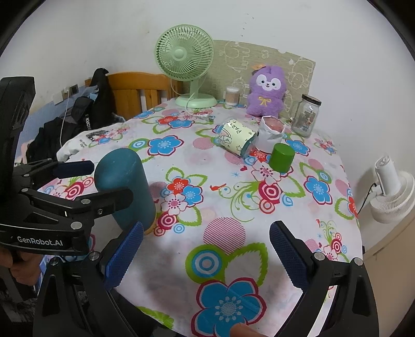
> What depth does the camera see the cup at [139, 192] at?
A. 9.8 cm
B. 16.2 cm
B
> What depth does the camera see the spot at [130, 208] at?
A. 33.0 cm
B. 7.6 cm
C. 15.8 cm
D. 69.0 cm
C
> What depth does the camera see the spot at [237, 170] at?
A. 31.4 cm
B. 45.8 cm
A
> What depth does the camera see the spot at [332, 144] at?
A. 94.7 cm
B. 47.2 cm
B
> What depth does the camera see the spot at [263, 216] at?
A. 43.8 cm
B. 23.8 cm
B
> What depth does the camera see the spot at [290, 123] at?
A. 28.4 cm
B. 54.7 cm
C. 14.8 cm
B
